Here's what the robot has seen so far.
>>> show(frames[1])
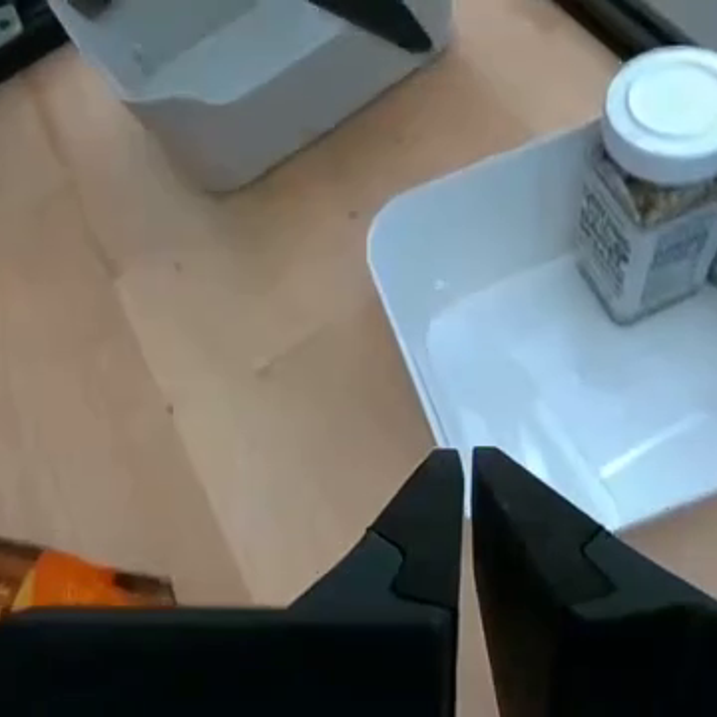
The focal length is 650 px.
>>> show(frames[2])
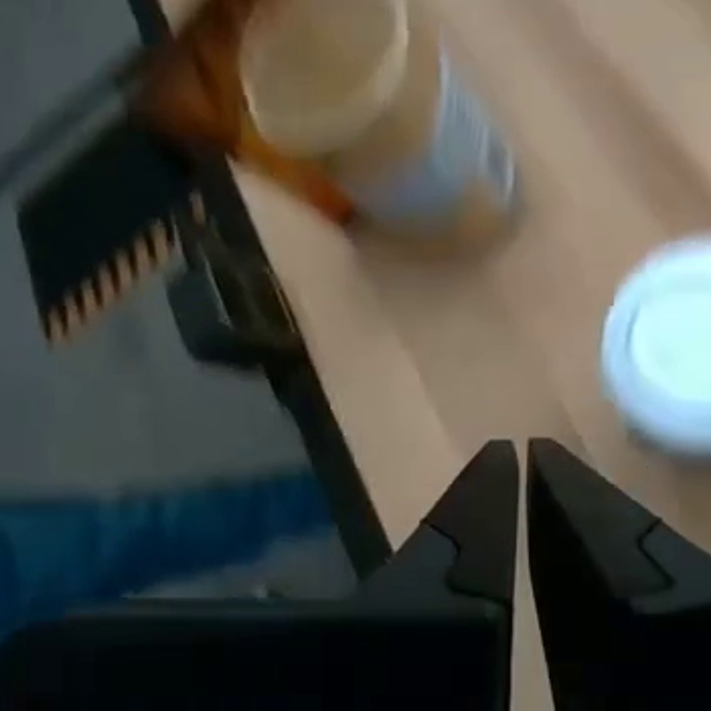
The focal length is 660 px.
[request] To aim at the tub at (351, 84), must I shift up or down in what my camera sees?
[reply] up
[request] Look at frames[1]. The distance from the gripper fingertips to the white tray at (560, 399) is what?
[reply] 18.1 cm
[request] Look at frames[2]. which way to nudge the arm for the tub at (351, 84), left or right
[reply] left
